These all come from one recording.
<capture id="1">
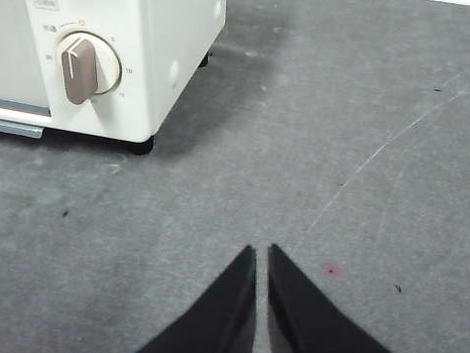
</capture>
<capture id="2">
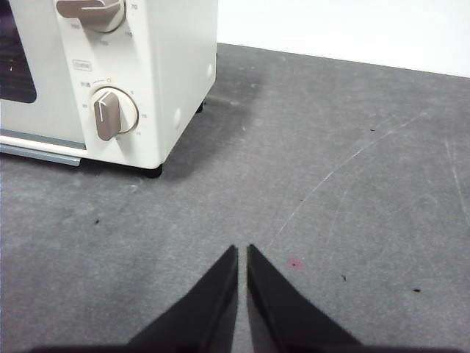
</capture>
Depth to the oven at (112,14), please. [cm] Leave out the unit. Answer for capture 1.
22.9

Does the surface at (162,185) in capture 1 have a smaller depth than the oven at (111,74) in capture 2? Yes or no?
No

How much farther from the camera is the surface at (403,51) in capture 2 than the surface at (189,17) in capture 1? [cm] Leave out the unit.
32.7

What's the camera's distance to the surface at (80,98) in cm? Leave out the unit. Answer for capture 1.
25.2

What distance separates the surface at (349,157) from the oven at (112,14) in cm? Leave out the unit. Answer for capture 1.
19.3

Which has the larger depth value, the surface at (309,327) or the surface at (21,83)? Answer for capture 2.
surface at (21,83)

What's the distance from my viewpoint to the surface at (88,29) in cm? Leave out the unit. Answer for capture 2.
21.3

